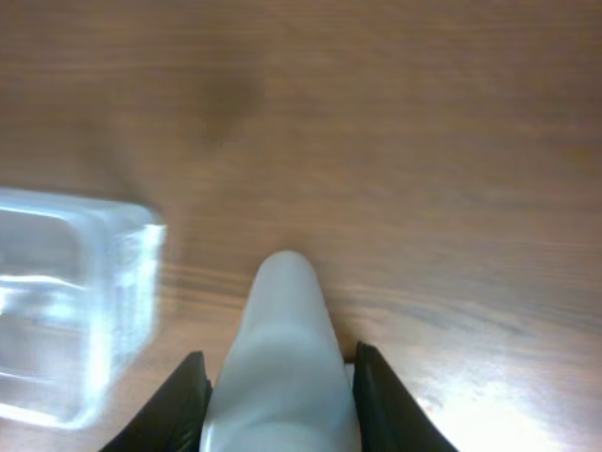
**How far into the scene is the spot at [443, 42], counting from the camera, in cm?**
~26.9 cm.

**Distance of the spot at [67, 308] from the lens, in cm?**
~32.8 cm.

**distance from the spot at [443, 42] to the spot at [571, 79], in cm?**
~8.0 cm.

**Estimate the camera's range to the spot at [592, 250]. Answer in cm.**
~27.9 cm.

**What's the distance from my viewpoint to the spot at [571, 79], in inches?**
~10.4 in.

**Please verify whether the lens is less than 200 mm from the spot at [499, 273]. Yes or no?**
No.

